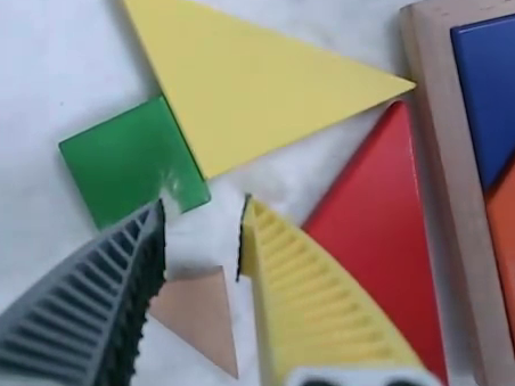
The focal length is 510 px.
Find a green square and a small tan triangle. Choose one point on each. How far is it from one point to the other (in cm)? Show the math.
Green square: at (129, 161), depth: about 15.8 cm
Small tan triangle: at (201, 311), depth: about 16.5 cm
Gap across the image: about 5.3 cm
Depth gap = 16.5 - 15.8 = 0.7 cm
Distance = sqrt(gap across the image^2 + depth gap^2) = sqrt(5.3^2 + 0.7^2) = 5.3 cm
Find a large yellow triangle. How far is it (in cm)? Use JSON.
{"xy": [229, 82], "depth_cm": 15.6}
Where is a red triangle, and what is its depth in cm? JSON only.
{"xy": [383, 220], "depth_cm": 15.5}
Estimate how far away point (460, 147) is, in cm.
15.7
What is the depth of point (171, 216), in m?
0.162
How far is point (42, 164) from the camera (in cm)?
16.5
